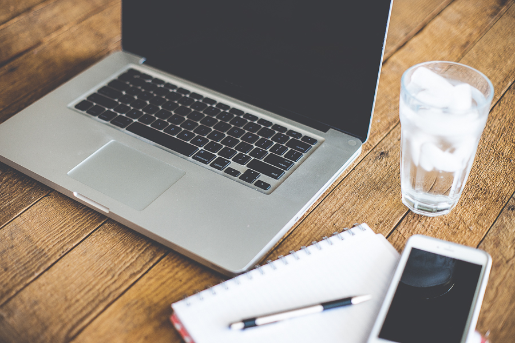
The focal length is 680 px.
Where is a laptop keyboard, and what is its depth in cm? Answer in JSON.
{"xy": [201, 128], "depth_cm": 74.9}
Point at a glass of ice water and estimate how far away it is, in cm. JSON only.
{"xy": [440, 132], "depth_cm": 60.6}
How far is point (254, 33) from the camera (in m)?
0.747
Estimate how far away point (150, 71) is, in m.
0.832
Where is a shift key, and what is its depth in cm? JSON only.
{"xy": [265, 168], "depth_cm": 70.1}
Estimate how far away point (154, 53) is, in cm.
84.0
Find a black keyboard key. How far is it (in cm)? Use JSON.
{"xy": [162, 139], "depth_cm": 74.3}
